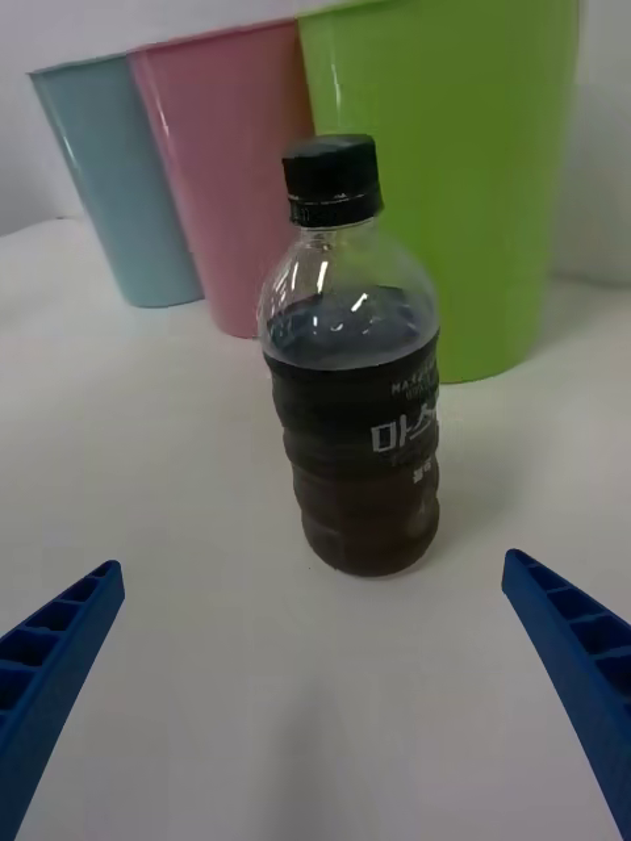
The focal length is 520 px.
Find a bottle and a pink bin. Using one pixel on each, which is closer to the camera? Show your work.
Bottle: pixel (349, 339), depth: about 17.5 cm
Pink bin: pixel (222, 124), depth: about 34.7 cm
Comparison: 17.5 < 34.7
Answer: bottle
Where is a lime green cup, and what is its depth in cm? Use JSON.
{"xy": [467, 126], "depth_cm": 26.5}
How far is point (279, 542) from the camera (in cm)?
27.4
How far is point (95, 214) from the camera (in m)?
0.50
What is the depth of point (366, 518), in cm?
22.1
